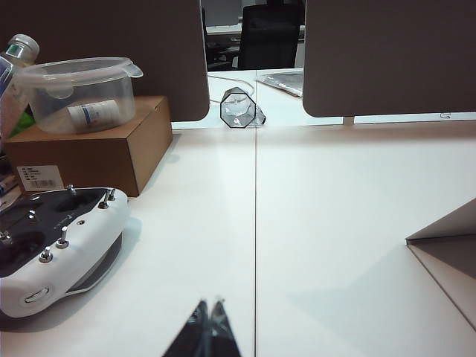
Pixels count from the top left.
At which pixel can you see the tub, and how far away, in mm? (78, 94), 450 mm
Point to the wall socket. No wall socket in this image.
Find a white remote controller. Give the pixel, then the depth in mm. (56, 245), 289 mm
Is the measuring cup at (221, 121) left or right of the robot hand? Can't see any measuring cup.
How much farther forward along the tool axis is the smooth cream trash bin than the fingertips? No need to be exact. No smooth cream trash bin in view.
